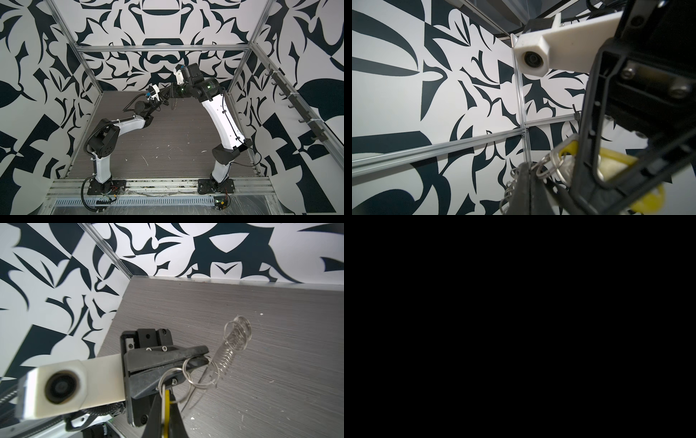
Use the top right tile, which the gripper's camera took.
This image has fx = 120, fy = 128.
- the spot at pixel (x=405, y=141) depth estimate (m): 0.32
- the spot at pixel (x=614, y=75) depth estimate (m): 0.07
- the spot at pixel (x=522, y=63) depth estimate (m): 0.12
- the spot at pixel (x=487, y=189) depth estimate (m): 0.49
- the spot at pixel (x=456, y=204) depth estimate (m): 0.39
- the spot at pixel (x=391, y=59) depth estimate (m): 0.32
